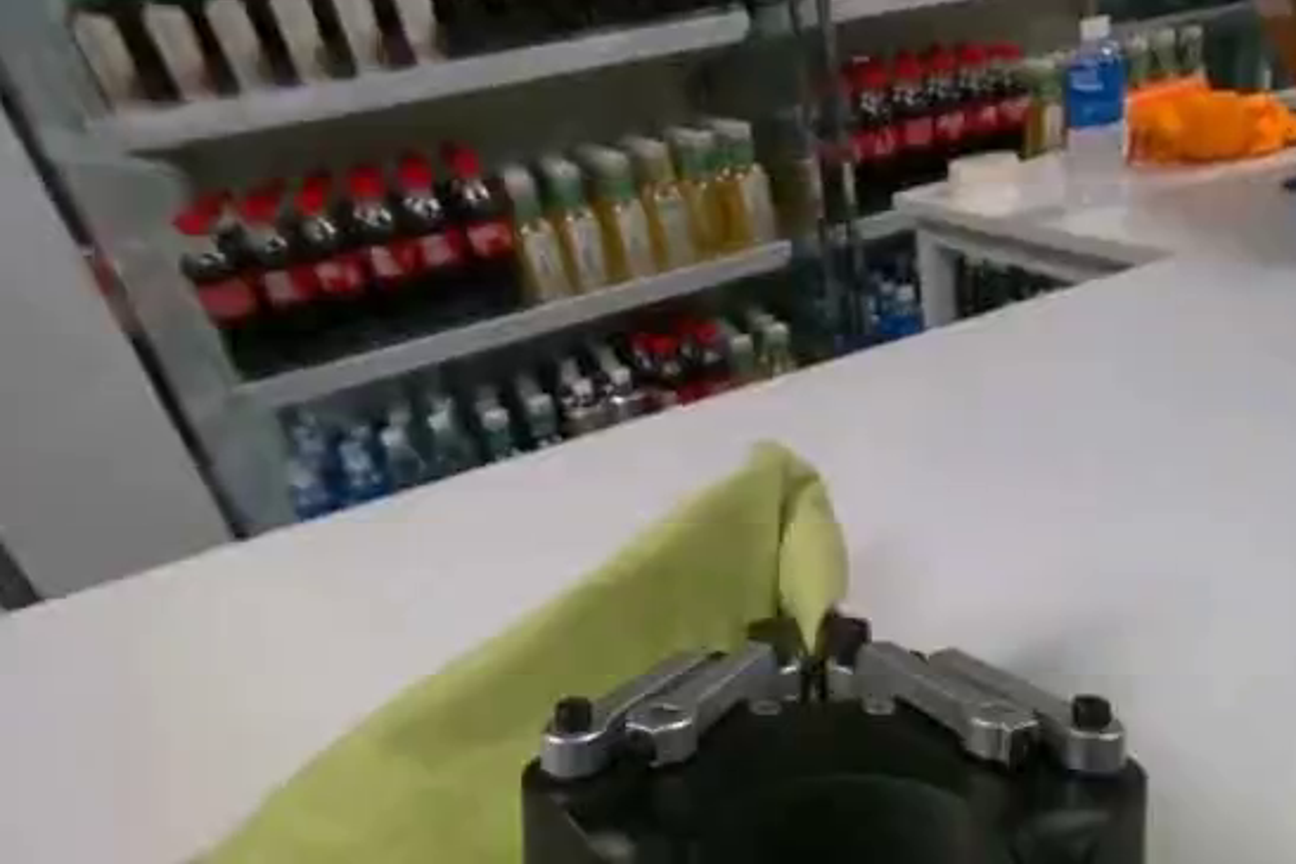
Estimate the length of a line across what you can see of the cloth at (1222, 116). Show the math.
Real size ≈ 9.0 cm
Endpoints: (1222, 91), (1222, 159)
Size in pixels = 159 − 91 = 68 px
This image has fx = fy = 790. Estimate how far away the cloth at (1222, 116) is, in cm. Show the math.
Distance from the camera = focal length × real size / size in pixels = 790 × 9.0 / 68 = 104.6 cm
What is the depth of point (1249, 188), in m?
0.900
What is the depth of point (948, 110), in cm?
138.2
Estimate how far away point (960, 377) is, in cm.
55.7
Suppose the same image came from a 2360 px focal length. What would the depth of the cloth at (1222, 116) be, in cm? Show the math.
Distance from the camera = focal length × real size / size in pixels = 2360 × 9.0 / 68 = 312.4 cm
